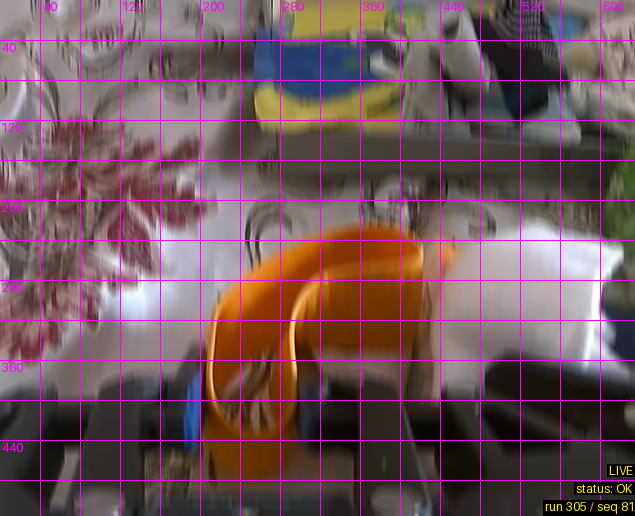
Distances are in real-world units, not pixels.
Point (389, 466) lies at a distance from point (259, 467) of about 7.5 centimeters.
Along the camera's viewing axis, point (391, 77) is 36.4 centimeters out.
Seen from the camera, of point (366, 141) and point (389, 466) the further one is point (366, 141).
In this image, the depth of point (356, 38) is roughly 40.0 centimeters.
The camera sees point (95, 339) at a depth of 17.2 centimeters.
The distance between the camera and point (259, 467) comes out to 13.4 centimeters.
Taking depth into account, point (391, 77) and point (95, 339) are 29.0 centimeters apart.
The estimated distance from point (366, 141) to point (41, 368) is 19.1 centimeters.
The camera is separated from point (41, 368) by 15.7 centimeters.
